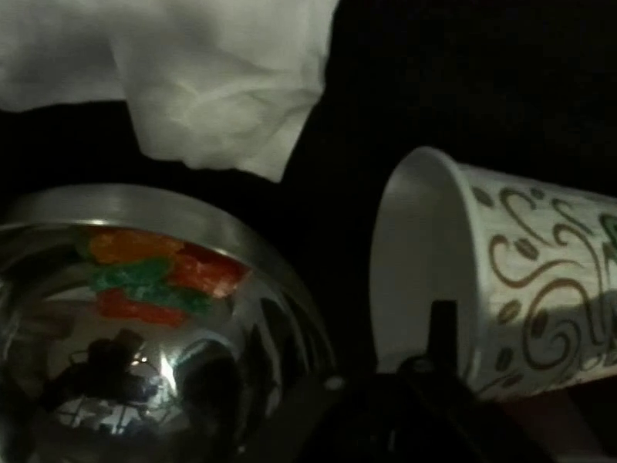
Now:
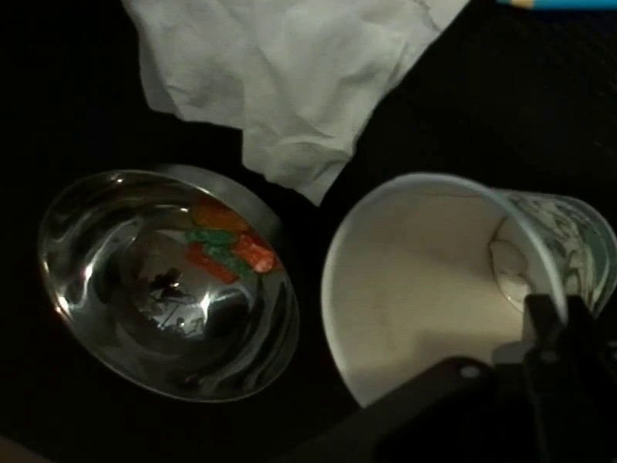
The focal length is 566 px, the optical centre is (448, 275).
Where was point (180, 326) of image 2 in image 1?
[146, 415]
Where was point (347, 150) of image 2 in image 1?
[312, 85]
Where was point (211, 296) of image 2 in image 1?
[171, 359]
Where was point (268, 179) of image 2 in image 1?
[192, 165]
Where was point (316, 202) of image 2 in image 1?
[275, 176]
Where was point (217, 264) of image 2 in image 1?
[154, 308]
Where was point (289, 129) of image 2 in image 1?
[207, 77]
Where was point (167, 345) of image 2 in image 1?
[142, 450]
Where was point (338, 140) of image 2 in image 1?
[294, 75]
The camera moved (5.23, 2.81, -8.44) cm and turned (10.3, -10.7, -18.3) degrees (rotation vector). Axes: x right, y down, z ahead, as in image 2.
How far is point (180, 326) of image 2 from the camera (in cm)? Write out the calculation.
Match in image 1: (146, 415)
Lens distortion: small
With the camera's turn undone = (146, 415) rotated by (-10.3, 10.7, 18.3) degrees = (217, 426)
Parallax in y = 426 − 326 = 100 px
Pixels from centre = 426 − 275 = 151 px
Depth = (focal length × move down − pixels from centre × move ahead) ÷ parallax = (566 × 2.81 − 151 × (-8.44)) ÷ 100 = (1590.46 − (-1274.44)) ÷ 100 = 2864.9 ÷ 100 = 28.6 cm
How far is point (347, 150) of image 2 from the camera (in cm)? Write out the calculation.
Match in image 1: (312, 85)
Lens distortion: small
With the camera's turn undone = (312, 85) rotated by (-10.3, 10.7, 18.3) degrees = (469, 179)
Parallax in x = 469 − 347 = 122 px
Pixels from centre = 469 − 448 = 21 px
Depth = (focal length × move right − pixels from centre × move ahead) ÷ parallax = (566 × 5.23 − 21 × (-8.44)) ÷ 122 = (2960.18 − (-177.24)) ÷ 122 = 3137.42 ÷ 122 = 25.7 cm
